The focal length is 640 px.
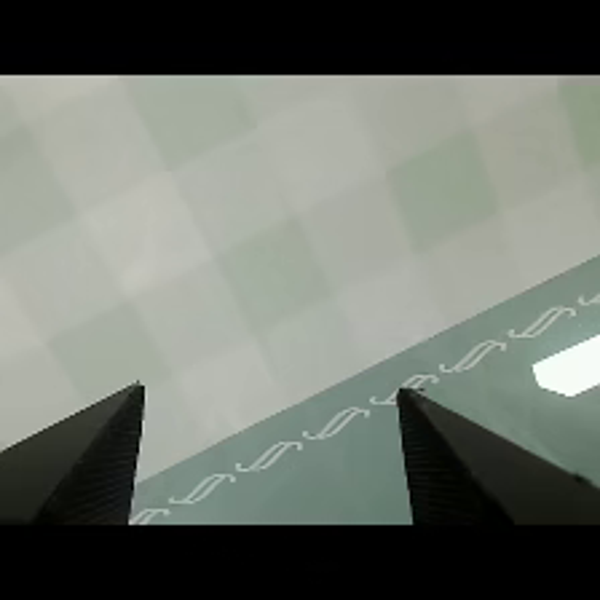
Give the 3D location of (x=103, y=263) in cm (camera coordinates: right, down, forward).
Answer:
(-7.2, -1.9, 26.2)

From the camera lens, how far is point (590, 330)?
0.301 meters

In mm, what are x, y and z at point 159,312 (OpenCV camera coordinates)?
(-51, 1, 271)

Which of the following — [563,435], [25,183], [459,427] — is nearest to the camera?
[459,427]

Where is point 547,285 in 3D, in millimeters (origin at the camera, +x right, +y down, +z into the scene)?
(121, -11, 291)

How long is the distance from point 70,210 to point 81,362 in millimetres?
65

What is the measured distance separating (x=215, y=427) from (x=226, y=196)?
0.104m

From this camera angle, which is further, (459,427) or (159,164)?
(159,164)

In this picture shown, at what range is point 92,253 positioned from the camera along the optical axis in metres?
0.259

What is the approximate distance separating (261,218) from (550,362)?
6.08 inches

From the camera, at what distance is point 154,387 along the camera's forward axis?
0.923 ft

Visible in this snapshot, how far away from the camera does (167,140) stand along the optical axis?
0.818ft

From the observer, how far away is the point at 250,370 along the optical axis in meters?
0.285

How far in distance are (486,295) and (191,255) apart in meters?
0.132

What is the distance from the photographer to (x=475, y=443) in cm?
9.4

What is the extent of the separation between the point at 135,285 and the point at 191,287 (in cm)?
2.3

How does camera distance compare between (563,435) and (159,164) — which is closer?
(159,164)

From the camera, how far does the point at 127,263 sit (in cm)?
26.3

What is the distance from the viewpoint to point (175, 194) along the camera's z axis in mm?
256

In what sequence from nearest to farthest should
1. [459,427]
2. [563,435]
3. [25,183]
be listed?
[459,427] < [25,183] < [563,435]

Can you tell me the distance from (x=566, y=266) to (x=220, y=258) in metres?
0.155

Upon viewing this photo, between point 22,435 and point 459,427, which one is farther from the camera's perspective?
point 22,435

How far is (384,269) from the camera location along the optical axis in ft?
0.914
